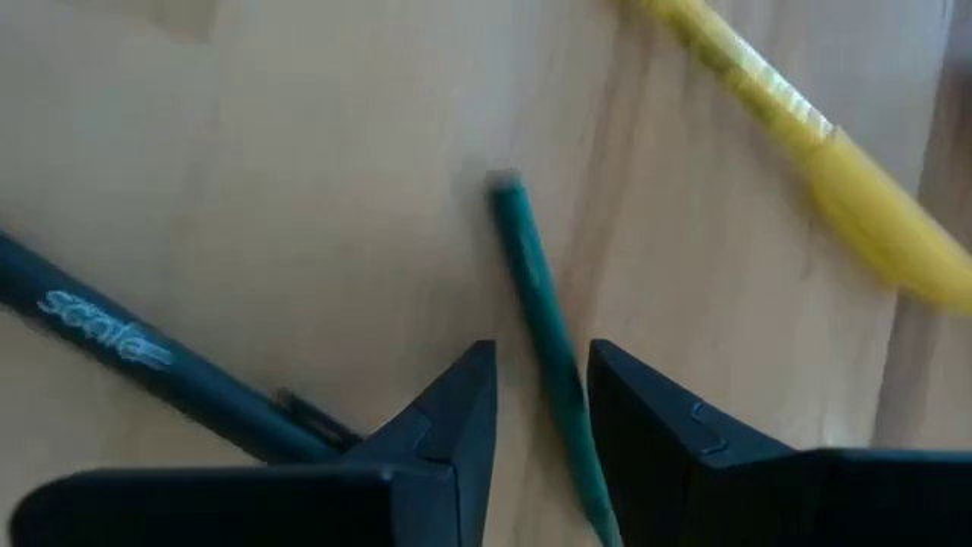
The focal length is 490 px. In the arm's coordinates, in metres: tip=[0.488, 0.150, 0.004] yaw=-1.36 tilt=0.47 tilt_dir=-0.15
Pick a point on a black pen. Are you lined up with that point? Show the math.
Black pen: at (137, 357)
Spot straight below the gripper: (541, 358)
Offset right in the image: about -0.077 m
Offset up in the image: about 0.001 m
Image right, in the arm's axes = (cos(yaw), sin(yaw)) = (cos(-1.36), sin(-1.36)) = (0.209, -0.978)
Image up, in the arm's axes = (-sin(yaw), cos(yaw)) = (0.978, 0.209)
Move = offset right * image right + offset up * image up = -0.077 * (0.209, -0.978) + 0.001 * (0.978, 0.209) = (-0.015, 0.076) m
Target = tip + move = (0.488, 0.150) + (-0.015, 0.076) = (0.473, 0.226) m
Length of the move = sqrt((-0.015)^2 + 0.076^2) = 0.077 m
Lined up (within 0.02 m)? 0.077 >= 0.02, so no
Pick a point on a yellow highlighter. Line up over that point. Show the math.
Yellow highlighter: at (822, 129)
Spot straight below the gripper: (541, 358)
Offset right in the image: about 0.068 m
Offset up in the image: about 0.054 m
Image right, in the arm's axes = (cos(yaw), sin(yaw)) = (cos(-1.36), sin(-1.36)) = (0.209, -0.978)
Image up, in the arm's axes = (-sin(yaw), cos(yaw)) = (0.978, 0.209)
Move = offset right * image right + offset up * image up = 0.068 * (0.209, -0.978) + 0.054 * (0.978, 0.209) = (0.067, -0.055) m
Target = tip + move = (0.488, 0.150) + (0.067, -0.055) = (0.555, 0.095) m
Length of the move = sqrt(0.067^2 + (-0.055)^2) = 0.087 m
Lined up before the move (within 0.02 m)? 0.087 >= 0.02, so no
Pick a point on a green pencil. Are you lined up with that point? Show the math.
Green pencil: at (535, 310)
Spot straight below the gripper: (541, 358)
Offset right in the image: about -0.002 m
Offset up in the image: about 0.011 m
Image right, in the arm's axes = (cos(yaw), sin(yaw)) = (cos(-1.36), sin(-1.36)) = (0.209, -0.978)
Image up, in the arm's axes = (-sin(yaw), cos(yaw)) = (0.978, 0.209)
Move = offset right * image right + offset up * image up = -0.002 * (0.209, -0.978) + 0.011 * (0.978, 0.209) = (0.010, 0.004) m
Target = tip + move = (0.488, 0.150) + (0.010, 0.004) = (0.498, 0.154) m
Length of the move = sqrt(0.010^2 + 0.004^2) = 0.011 m
Lined up (within 0.02 m)? 0.011 < 0.02, so yes
